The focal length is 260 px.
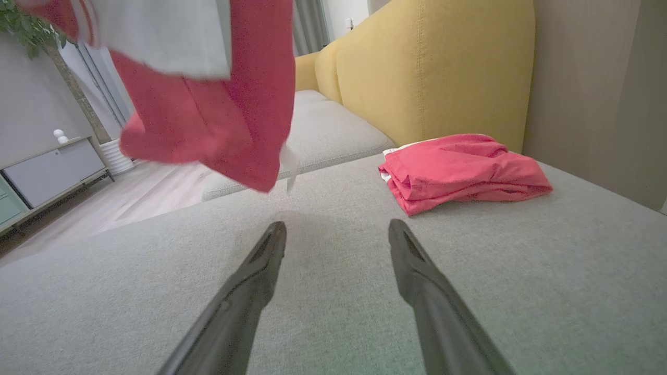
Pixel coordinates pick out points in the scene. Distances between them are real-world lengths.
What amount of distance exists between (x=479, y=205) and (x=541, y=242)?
70 millimetres

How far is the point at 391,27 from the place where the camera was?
0.617m

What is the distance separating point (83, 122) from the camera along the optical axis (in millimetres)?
2765

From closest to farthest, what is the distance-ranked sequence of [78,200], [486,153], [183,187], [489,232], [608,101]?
[489,232] → [486,153] → [608,101] → [183,187] → [78,200]

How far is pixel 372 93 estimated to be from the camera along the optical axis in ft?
2.848

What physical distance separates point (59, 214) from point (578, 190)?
309.5 centimetres

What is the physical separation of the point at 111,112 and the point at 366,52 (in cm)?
391.3

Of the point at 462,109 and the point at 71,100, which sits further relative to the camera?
the point at 71,100

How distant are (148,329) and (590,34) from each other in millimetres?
809

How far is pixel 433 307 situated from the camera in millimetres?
69

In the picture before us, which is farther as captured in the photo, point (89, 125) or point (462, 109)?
point (89, 125)

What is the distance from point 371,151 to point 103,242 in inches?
22.69

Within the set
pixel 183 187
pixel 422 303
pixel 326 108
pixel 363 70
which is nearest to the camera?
pixel 422 303

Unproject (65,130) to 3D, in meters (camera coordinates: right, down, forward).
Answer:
(-2.780, -0.807, 2.526)

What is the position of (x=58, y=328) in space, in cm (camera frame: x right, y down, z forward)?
(-28.4, 12.4, 24.7)

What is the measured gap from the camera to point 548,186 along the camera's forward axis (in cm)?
27.6

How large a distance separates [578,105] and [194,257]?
756 mm

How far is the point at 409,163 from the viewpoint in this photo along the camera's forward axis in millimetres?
341

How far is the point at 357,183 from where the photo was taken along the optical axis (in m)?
0.383

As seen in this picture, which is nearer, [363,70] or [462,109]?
[462,109]

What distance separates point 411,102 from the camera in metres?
0.615

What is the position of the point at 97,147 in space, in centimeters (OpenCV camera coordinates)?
(-237.5, -60.8, 248.7)

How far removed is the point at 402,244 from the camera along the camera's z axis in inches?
3.61
